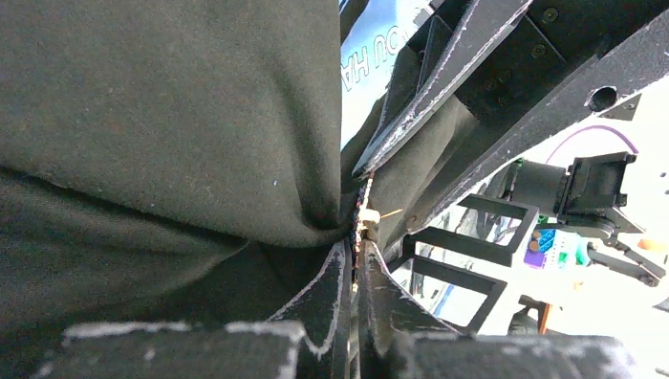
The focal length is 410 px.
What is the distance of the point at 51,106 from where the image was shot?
8.5 cm

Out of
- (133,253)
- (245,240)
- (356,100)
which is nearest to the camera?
(133,253)

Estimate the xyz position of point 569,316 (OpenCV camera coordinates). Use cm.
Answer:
(235.3, 127.0, 394.9)

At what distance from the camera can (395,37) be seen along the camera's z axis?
0.663 feet

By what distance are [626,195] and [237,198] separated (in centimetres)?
42.9

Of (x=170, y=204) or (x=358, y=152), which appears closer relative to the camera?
(x=170, y=204)

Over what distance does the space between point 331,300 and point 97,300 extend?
0.062 m

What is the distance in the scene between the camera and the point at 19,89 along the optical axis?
0.266 feet

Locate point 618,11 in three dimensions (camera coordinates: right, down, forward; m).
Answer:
(0.099, -0.062, 0.137)

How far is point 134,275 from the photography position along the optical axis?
0.371 ft

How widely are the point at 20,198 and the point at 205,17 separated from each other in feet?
0.192

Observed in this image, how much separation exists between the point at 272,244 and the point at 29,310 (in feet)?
0.234

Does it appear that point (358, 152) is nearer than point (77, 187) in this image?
No

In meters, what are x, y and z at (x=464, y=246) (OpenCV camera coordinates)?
(0.083, 0.036, 0.258)

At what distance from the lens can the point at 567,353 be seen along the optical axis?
0.031 m

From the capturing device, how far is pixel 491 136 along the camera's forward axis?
0.156 meters

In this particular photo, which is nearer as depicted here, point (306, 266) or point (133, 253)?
point (133, 253)

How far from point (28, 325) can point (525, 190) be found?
48.4 centimetres

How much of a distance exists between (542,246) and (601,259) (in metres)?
0.602

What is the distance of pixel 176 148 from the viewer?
0.346 ft

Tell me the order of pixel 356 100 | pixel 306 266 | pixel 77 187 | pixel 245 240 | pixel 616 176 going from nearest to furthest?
pixel 77 187 < pixel 245 240 < pixel 306 266 < pixel 356 100 < pixel 616 176

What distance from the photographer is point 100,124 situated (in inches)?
3.58

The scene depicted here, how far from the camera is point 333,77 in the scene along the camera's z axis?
0.476 feet
